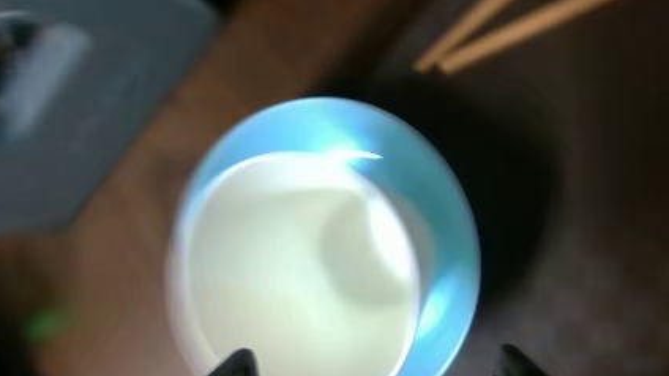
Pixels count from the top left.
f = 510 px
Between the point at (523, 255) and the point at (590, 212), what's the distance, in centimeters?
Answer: Around 3.2 centimeters.
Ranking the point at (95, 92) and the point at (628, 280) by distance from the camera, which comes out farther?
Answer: The point at (95, 92).
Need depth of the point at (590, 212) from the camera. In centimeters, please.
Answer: Around 19.7 centimeters.
